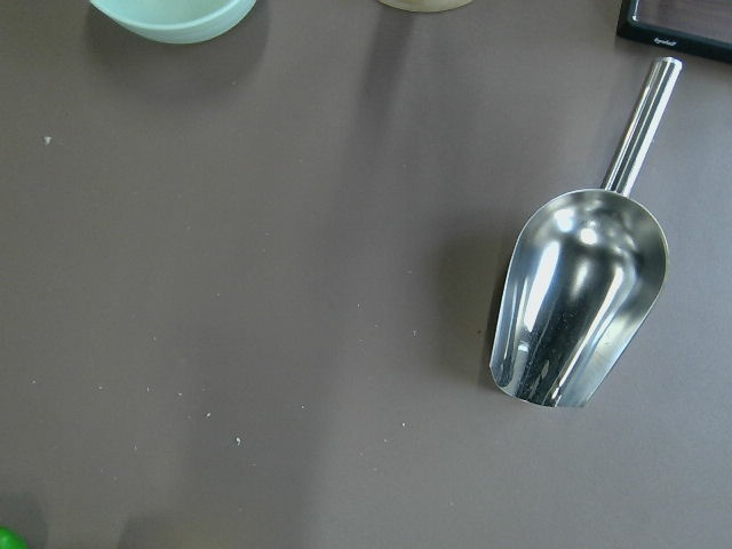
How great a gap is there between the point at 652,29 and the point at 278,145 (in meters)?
0.28

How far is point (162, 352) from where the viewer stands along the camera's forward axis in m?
0.37

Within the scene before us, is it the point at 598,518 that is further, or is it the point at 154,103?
the point at 154,103

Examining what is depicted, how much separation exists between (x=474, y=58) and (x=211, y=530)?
38.2 cm

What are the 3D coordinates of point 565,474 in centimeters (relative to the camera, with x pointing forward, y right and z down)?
(36.2, 13.6, 13.8)

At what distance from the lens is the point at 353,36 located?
1.294 ft

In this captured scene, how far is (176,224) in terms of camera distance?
37.7 cm

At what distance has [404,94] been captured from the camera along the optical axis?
0.39 meters

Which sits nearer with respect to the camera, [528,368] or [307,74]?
[528,368]

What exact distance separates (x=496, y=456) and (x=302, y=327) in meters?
0.16

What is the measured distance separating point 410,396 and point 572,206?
0.548ft

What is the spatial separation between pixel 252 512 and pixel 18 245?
24.9 cm

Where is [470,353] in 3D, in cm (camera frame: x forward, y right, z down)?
(37.0, 7.2, 5.7)

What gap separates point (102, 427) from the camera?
1.186 feet

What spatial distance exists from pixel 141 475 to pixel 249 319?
0.417 ft

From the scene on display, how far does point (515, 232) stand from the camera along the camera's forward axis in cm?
38.0

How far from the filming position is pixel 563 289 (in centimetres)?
35.7

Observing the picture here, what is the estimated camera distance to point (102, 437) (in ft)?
1.18

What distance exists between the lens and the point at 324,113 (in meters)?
0.39

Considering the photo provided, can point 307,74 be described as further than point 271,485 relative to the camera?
Yes

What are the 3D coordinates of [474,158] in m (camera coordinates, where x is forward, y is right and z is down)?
(0.385, 0.078, -0.083)
